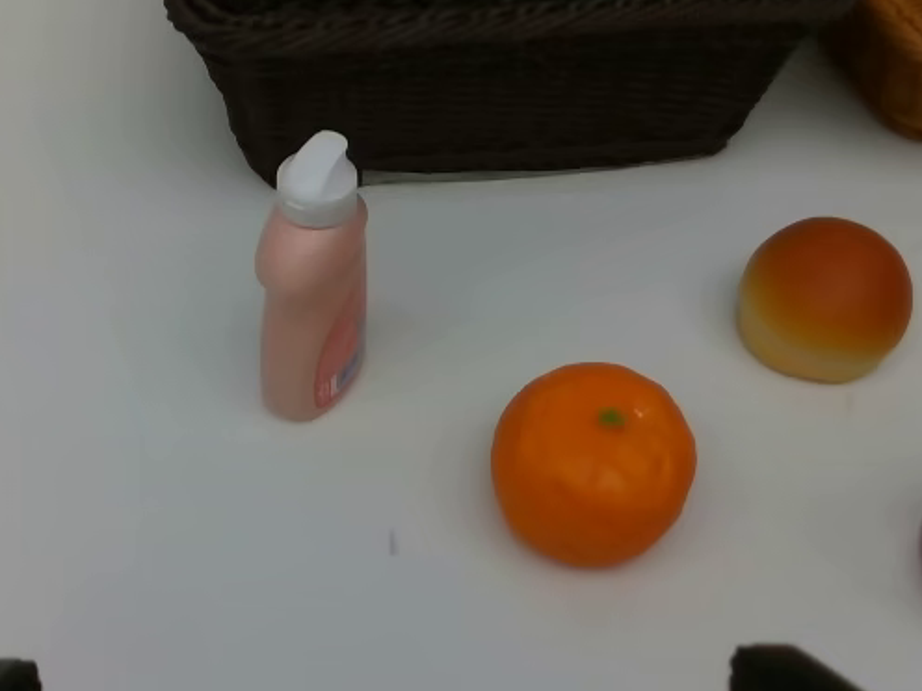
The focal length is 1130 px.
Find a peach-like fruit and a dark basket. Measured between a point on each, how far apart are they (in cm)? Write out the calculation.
Peach-like fruit: pixel (826, 296), depth ≈ 44.7 cm
Dark basket: pixel (491, 91), depth ≈ 49.1 cm
Gap in the image plane ≈ 15.6 cm
Depth gap = 49.1 − 44.7 = 4.4 cm
Straight-line distance = √(gap in the image plane² + depth gap²) = √(15.6² + 4.4²) = 16.2 cm
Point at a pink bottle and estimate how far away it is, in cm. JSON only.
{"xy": [315, 286], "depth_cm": 39.7}
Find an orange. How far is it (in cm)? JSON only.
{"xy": [593, 465], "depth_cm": 38.3}
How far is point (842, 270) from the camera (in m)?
0.446
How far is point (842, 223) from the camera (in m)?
0.461
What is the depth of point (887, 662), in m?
0.396
